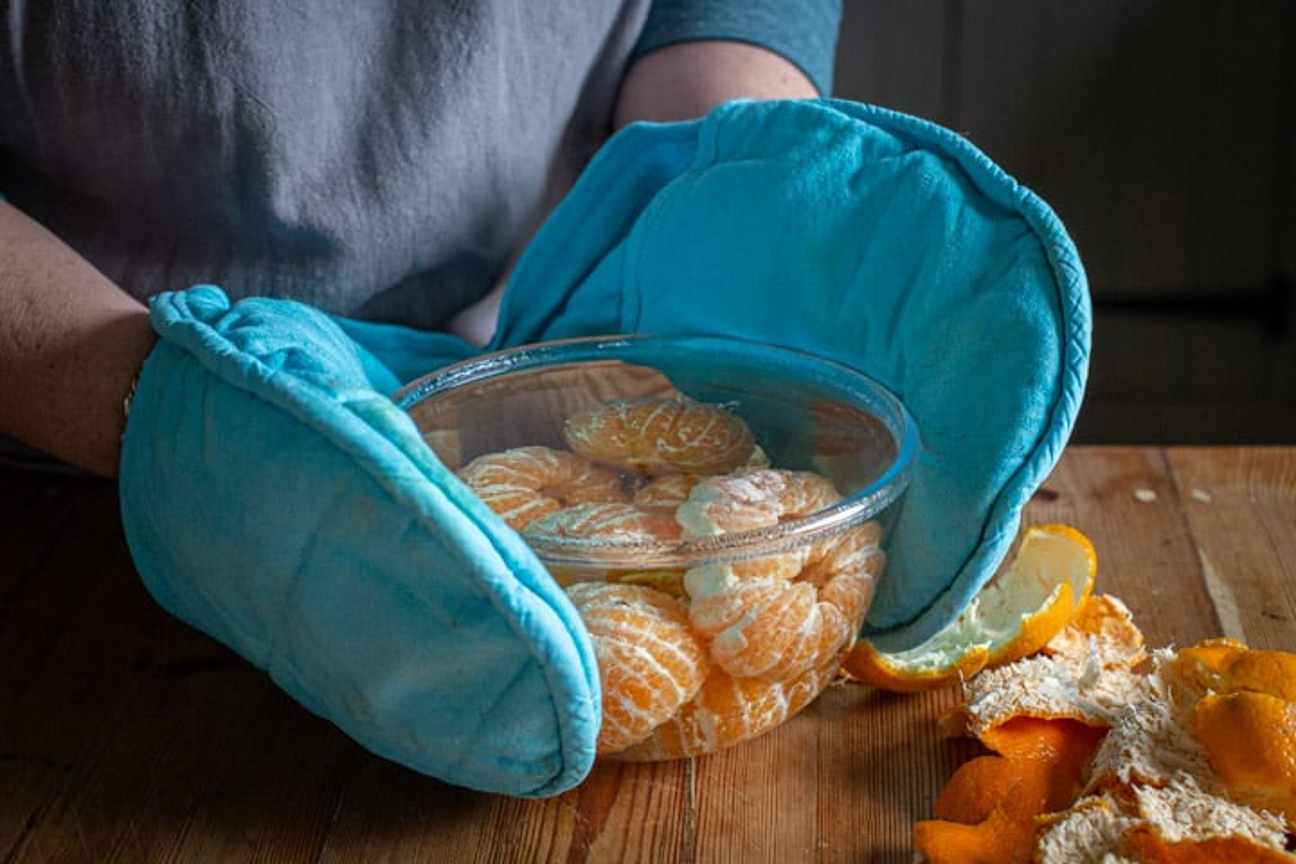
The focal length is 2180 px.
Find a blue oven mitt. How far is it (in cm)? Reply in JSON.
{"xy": [848, 296], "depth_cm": 87.5}
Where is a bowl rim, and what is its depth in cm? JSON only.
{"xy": [720, 542], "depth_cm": 75.4}
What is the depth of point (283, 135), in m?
0.928
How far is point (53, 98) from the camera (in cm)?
89.7
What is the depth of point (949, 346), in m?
0.826
